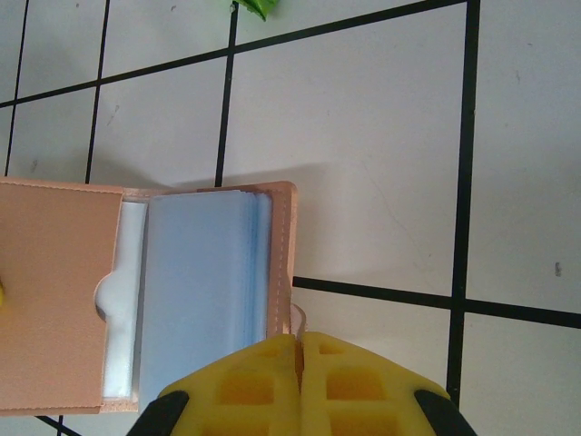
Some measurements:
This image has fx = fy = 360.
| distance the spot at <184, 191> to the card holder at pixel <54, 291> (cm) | 7.4 |
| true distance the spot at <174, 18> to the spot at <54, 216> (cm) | 11.5 |
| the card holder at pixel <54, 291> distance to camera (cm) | 16.1 |
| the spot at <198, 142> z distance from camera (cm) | 16.8 |
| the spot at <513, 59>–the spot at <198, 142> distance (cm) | 12.7 |
